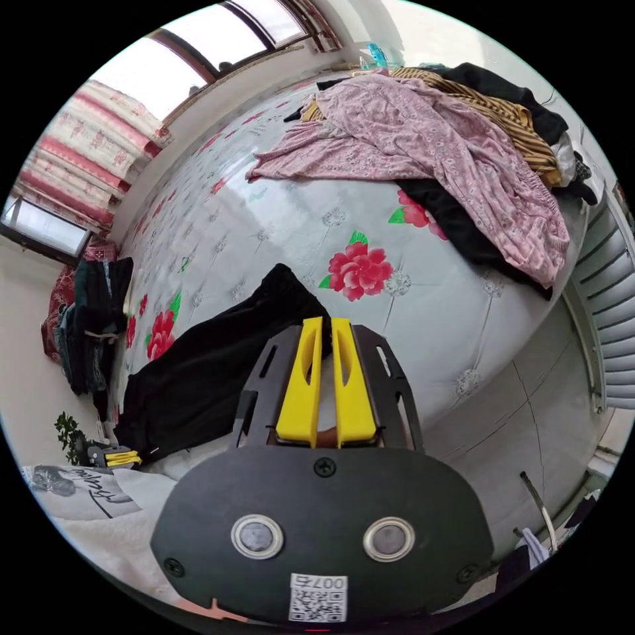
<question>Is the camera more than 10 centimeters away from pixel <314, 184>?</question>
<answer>yes</answer>
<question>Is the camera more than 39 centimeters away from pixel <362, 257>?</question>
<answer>no</answer>
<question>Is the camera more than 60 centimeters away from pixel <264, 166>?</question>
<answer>no</answer>
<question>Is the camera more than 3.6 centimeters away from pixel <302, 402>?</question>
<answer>yes</answer>
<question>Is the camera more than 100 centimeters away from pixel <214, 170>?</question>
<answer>no</answer>
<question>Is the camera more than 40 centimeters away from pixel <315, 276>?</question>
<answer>no</answer>
